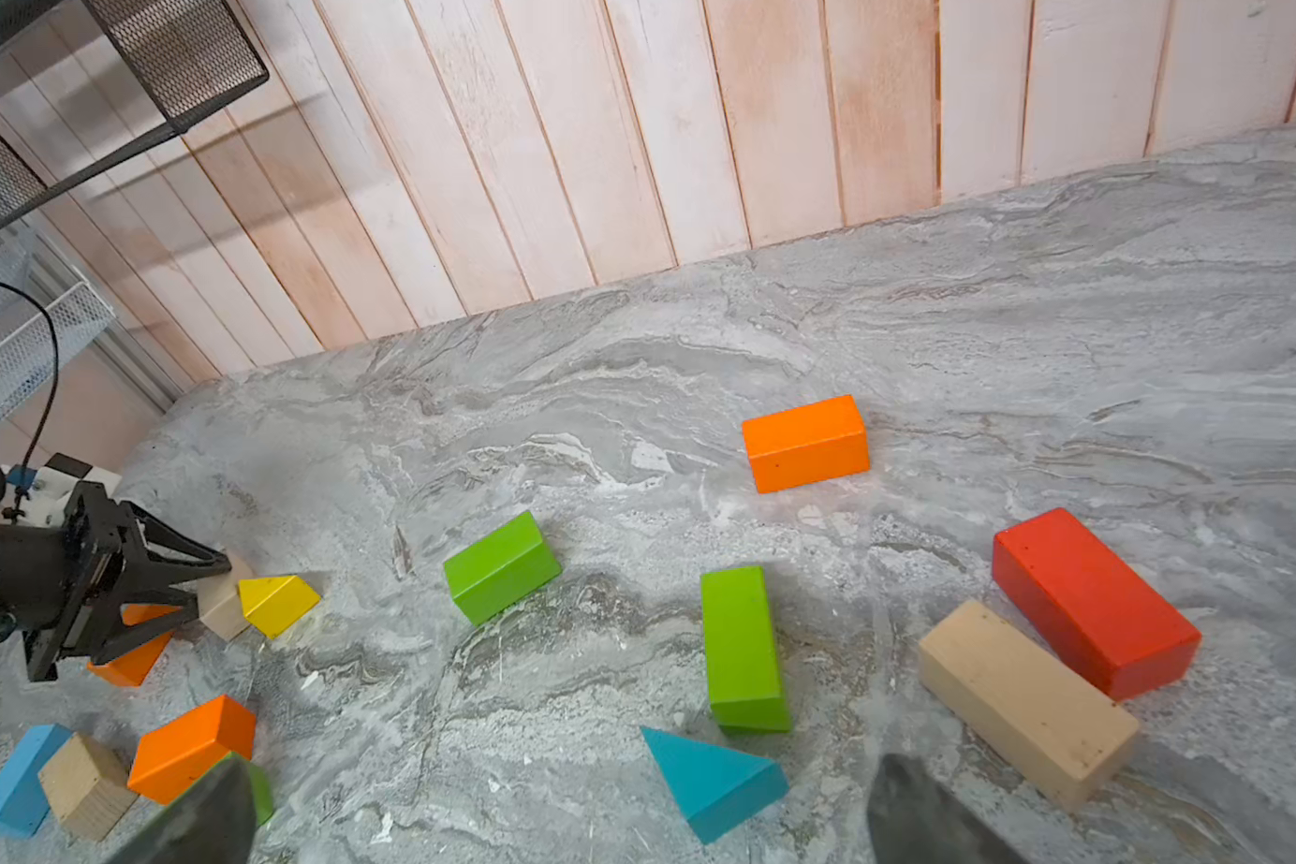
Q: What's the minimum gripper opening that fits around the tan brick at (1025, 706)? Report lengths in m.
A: Around 0.038 m
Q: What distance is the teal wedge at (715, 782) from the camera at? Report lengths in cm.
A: Around 23.9 cm
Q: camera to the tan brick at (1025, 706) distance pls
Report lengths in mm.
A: Around 215 mm
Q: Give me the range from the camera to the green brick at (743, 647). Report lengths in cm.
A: Around 27.0 cm
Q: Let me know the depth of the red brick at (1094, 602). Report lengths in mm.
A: Around 227 mm
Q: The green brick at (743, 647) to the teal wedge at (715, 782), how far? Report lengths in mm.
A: Around 53 mm
